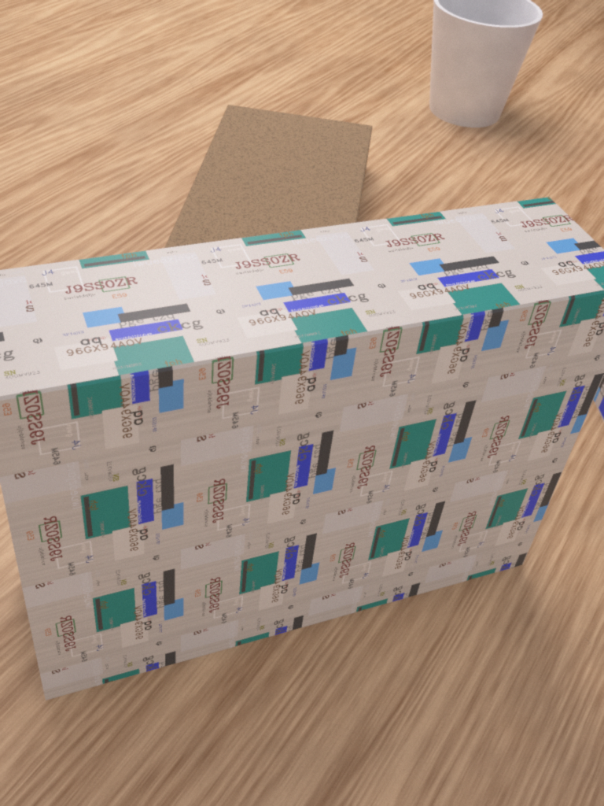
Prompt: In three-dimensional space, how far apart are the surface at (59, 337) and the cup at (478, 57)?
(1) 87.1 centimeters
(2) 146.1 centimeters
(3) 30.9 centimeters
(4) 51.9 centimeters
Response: (4) 51.9 centimeters

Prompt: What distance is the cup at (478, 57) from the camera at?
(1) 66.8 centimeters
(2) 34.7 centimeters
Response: (1) 66.8 centimeters

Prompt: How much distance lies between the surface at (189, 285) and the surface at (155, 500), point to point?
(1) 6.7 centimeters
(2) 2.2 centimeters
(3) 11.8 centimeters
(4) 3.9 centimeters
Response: (1) 6.7 centimeters

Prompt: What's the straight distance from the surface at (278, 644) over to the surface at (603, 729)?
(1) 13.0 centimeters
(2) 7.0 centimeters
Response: (1) 13.0 centimeters

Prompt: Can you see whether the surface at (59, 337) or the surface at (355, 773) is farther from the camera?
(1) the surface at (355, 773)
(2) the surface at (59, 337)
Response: (1) the surface at (355, 773)

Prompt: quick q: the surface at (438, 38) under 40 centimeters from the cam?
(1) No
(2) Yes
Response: (1) No

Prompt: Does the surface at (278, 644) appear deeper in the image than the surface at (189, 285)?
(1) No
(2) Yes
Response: (2) Yes

